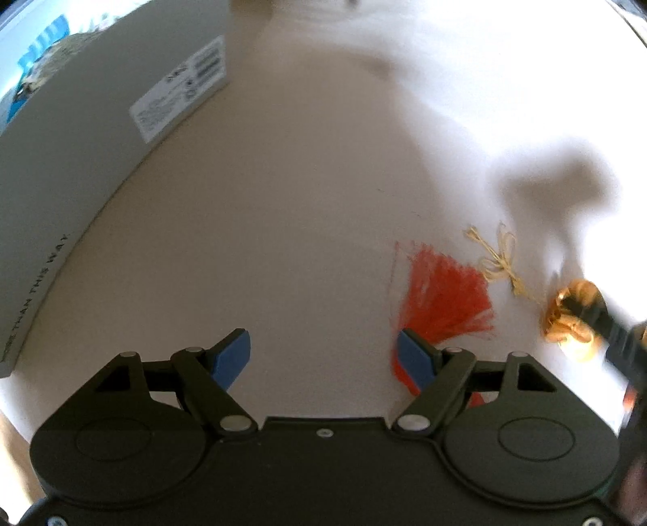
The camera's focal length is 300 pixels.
Operator: For the log: distance between the red tassel at pixel (445,300) and the grey box at pixel (81,162) (cm)? Number only.
Robot: 26.3
Operator: In this picture, how far from the camera is the red tassel at pixel (445,300) (cm)? Number only.
Robot: 21.0
Operator: Which of the grey box at pixel (81,162) and point (445,294) is the camera farther from?
Robot: point (445,294)
Operator: Straight-line distance, point (344,178) to point (263,39) (cm)? Number only.
Robot: 15.7
Operator: Depth-wise, point (276,423) or point (344,178): which comes first?
Robot: point (276,423)
Operator: Tell me whether point (299,373) is closer to the camera than point (361,58).
Robot: Yes.
Operator: What's the 3D distance point (276,423) to point (361,58) (cm)? Number only.
Robot: 28.2
Operator: For this image, determine the depth of point (263,39). Give it in cm. Number only.
Robot: 20.2
